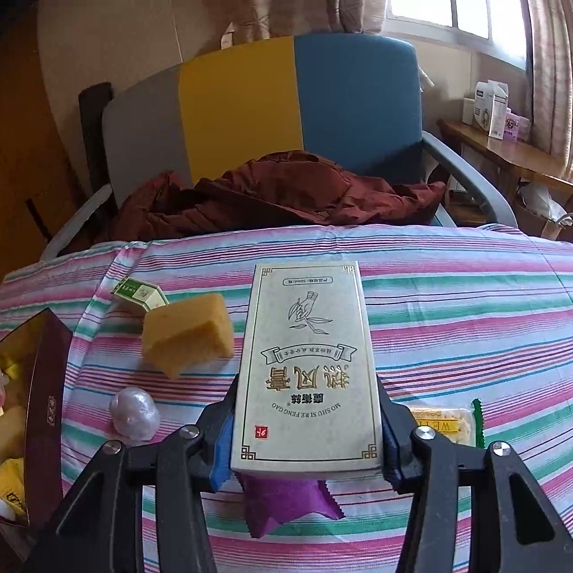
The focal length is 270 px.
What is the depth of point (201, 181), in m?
0.468
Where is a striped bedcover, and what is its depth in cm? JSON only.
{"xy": [511, 335], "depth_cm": 22.8}
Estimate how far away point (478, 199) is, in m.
0.464
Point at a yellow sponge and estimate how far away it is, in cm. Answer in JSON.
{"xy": [189, 335], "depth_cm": 20.5}
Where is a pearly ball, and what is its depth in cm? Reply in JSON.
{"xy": [134, 414], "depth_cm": 17.5}
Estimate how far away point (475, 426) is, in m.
0.166
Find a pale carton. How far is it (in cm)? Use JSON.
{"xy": [308, 366], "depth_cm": 9.9}
